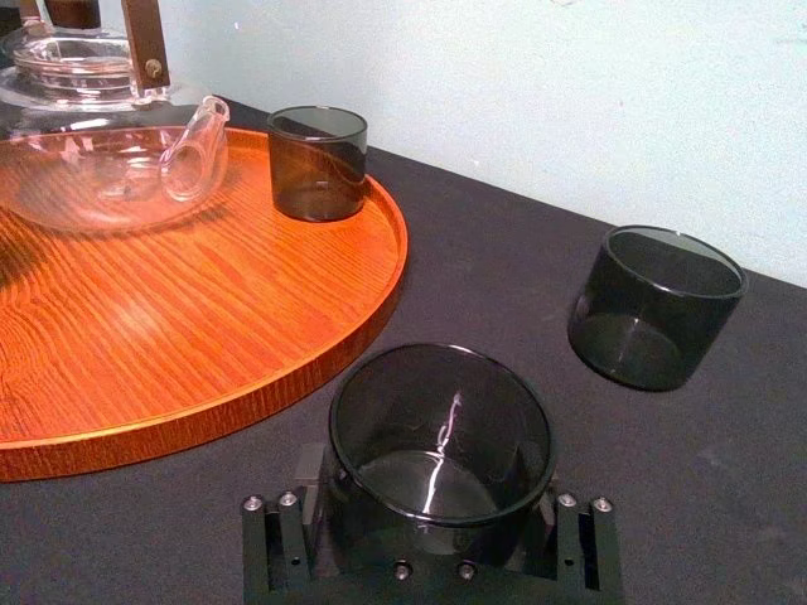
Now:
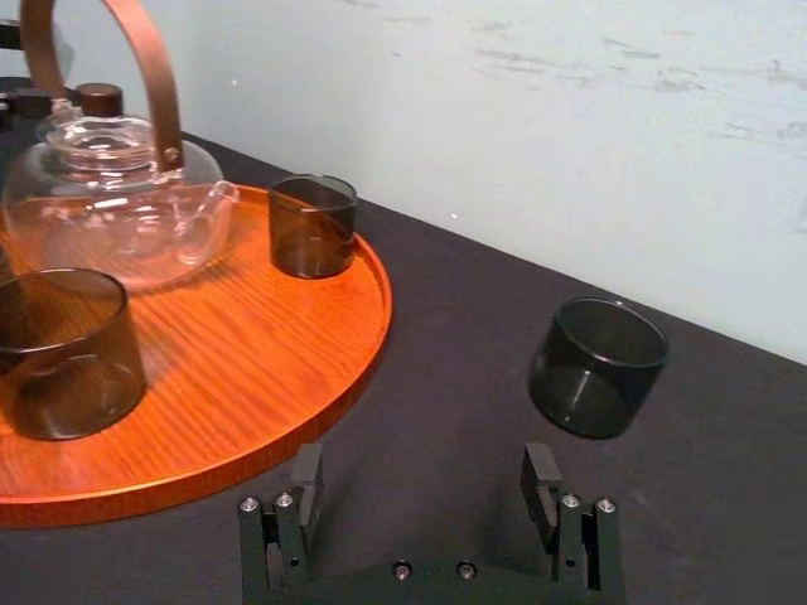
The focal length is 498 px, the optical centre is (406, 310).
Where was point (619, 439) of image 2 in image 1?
[679, 392]
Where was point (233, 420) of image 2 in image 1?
[223, 366]
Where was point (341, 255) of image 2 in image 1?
[351, 198]
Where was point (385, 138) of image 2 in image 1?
[400, 77]
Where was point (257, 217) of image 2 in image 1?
[259, 163]
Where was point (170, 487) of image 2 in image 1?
[140, 436]
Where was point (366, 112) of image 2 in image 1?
[379, 49]
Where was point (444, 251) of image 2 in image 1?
[466, 198]
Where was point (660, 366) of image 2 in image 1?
[733, 300]
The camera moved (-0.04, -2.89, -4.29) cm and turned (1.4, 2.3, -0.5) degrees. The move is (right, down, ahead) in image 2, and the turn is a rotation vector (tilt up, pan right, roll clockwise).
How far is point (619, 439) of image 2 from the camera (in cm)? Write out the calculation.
Match in image 1: (679, 392)
Lens distortion: small
With the camera's turn undone = (679, 392) rotated by (-1.4, -2.3, 0.5) degrees = (654, 405)
Shift in x = 654 − 619 = 35 px
Pixels from centre = 654 − 406 = 248 px
Depth = (focal length × move right − pixels from centre × move ahead) / shift = (498 × (-0.04) − 248 × (-4.29)) / 35 = (-19.92 − (-1063.92)) / 35 = 1044 / 35 = 29.8 cm
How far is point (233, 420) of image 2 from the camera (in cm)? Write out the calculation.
Match in image 1: (223, 366)
Lens distortion: small
With the camera's turn undone = (223, 366) rotated by (-1.4, -2.3, 0.5) degrees = (199, 378)
Shift in y = 378 − 420 = -42 px
Pixels from centre = 378 − 310 = 68 px
Depth = (focal length × move down − pixels from centre × move ahead) / shift = (498 × (-2.89) − 68 × (-4.29)) / (-42) = (-1439.22 − (-291.72)) / (-42) = -1147.5 / (-42) = 27.3 cm
